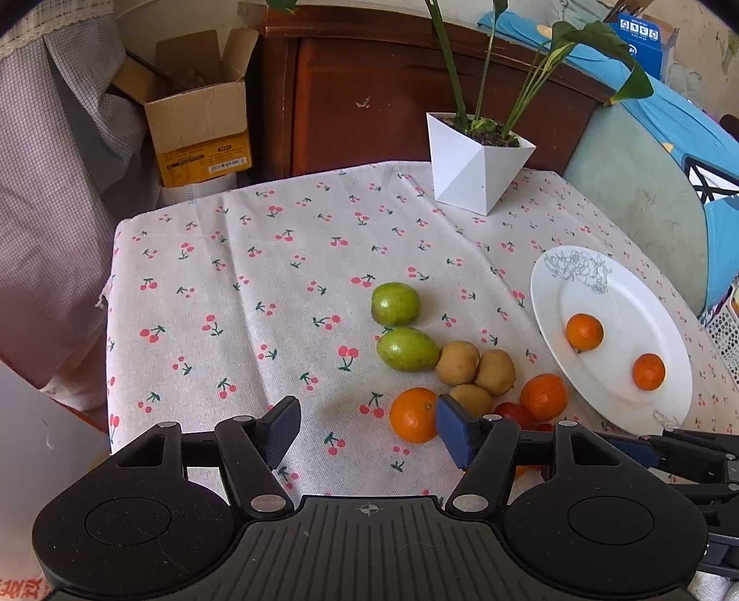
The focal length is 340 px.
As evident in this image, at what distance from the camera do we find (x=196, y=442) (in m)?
0.089

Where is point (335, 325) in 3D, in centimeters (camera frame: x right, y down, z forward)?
(-2.3, 0.3, 22.3)

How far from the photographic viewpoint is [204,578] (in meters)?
0.036

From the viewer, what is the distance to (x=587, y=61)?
35.5 cm

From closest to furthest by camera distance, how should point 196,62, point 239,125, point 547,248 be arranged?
point 547,248 → point 239,125 → point 196,62

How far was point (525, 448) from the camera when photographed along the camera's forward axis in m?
0.086

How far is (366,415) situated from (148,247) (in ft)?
0.705

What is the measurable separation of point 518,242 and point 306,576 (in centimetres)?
33.9

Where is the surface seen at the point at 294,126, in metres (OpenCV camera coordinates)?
(-0.073, -0.183, 0.286)

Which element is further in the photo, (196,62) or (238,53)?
(196,62)

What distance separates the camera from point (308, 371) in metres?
0.199

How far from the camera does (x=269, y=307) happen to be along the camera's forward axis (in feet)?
0.720

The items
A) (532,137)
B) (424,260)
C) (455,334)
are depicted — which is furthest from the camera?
(532,137)

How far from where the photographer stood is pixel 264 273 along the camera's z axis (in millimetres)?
238

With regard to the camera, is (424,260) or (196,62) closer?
(424,260)

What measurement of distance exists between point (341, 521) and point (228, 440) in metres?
0.048

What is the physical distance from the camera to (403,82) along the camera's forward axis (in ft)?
0.900

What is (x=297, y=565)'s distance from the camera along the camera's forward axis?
0.042 metres

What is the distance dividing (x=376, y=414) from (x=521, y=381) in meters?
0.105

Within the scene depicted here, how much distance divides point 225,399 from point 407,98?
1.024 ft

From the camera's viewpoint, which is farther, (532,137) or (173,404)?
(532,137)

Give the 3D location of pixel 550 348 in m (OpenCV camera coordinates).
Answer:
(0.126, 0.020, 0.220)

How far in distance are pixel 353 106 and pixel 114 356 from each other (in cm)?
28.9
